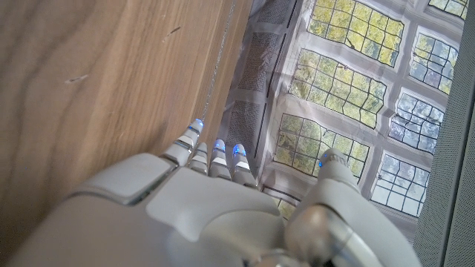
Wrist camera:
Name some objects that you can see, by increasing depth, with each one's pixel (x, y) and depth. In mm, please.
1. gray perforated panel: [245, 116], 591 mm
2. gray perforated panel: [263, 45], 593 mm

